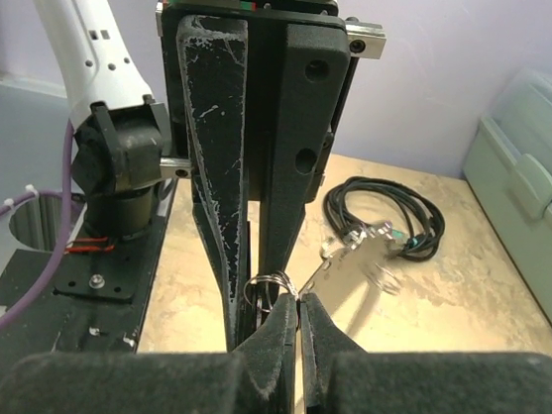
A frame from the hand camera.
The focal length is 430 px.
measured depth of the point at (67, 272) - 41.6 cm
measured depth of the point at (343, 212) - 57.4 cm
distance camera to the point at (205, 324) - 41.9 cm
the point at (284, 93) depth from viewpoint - 14.1 cm
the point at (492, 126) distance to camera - 69.7 cm
